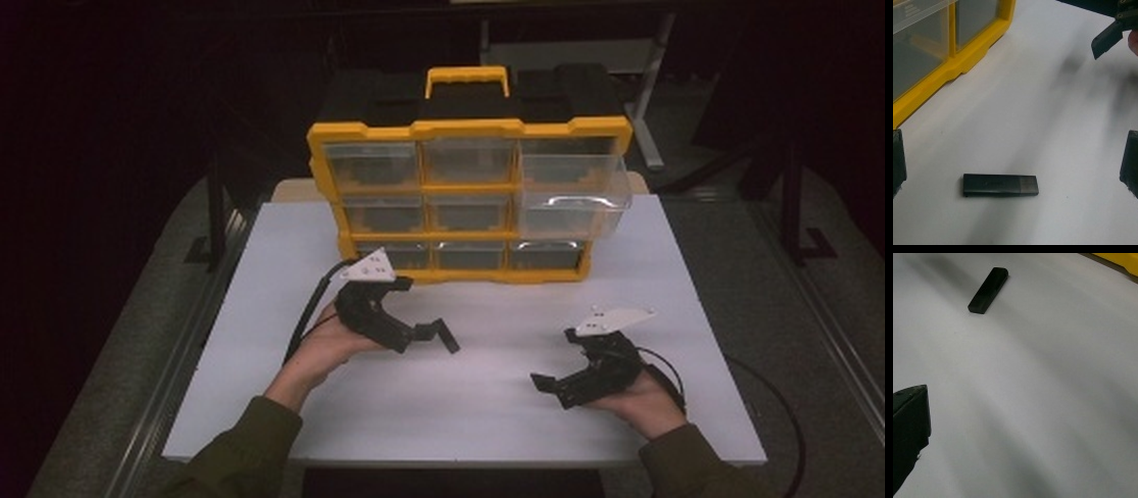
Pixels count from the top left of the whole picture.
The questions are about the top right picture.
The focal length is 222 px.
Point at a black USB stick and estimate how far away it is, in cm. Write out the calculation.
Position in the image: (999, 185)
Edges: (962, 185), (1037, 185)
Size in pixels = 1037 - 962 = 75 px
Physical size ≈ 6.1 cm
Distance = focal length × physical size / size in pixels = 222 × 6.1 / 75 = 18.1 cm
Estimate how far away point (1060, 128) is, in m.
0.238
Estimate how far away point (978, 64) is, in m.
0.289
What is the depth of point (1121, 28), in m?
0.247
